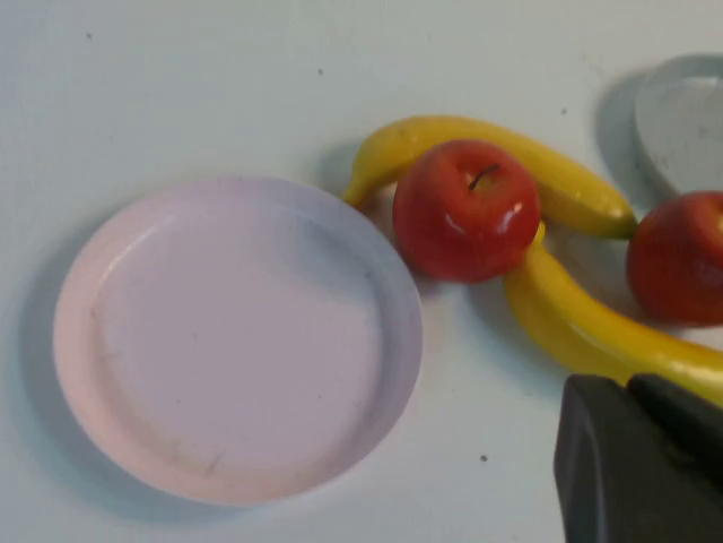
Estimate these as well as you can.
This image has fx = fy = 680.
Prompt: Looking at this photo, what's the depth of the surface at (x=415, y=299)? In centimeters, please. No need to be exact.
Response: about 37cm

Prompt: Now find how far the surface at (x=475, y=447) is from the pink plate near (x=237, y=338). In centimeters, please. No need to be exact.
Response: about 13cm

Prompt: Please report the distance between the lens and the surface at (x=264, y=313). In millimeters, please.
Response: about 364mm

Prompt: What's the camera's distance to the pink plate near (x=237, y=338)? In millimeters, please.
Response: about 355mm

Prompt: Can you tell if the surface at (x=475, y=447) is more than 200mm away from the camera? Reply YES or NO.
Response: YES

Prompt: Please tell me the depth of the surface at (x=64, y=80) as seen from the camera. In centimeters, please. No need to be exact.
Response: about 42cm

